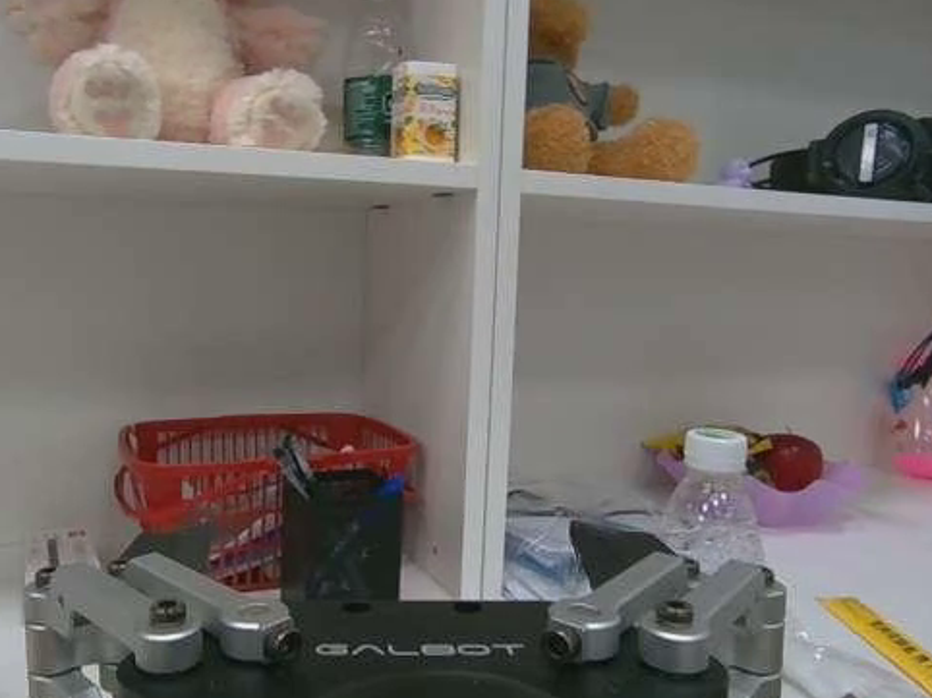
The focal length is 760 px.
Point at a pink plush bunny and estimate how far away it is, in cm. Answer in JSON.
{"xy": [161, 41], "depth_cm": 57.1}
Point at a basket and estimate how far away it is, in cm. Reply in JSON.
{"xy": [192, 472], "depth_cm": 57.3}
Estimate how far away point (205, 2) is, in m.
0.597
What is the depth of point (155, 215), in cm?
72.2
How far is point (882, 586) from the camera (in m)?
0.661
